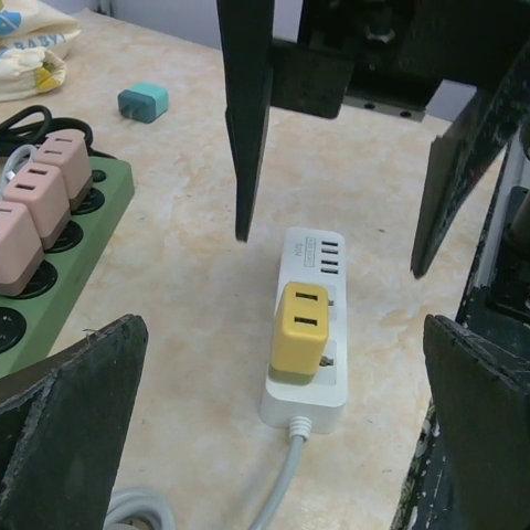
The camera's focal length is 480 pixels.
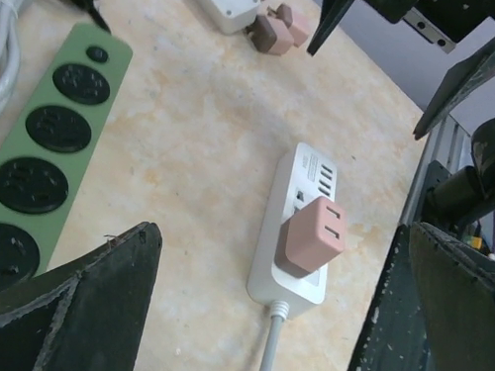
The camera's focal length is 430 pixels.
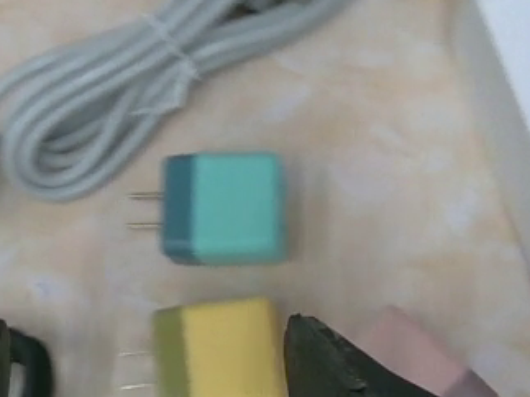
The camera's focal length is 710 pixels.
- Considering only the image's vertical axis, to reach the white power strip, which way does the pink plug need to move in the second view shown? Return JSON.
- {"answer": "up"}
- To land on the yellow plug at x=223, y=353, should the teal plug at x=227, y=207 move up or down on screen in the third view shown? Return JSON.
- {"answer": "down"}
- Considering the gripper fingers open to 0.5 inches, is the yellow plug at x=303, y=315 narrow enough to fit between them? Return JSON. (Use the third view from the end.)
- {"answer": false}
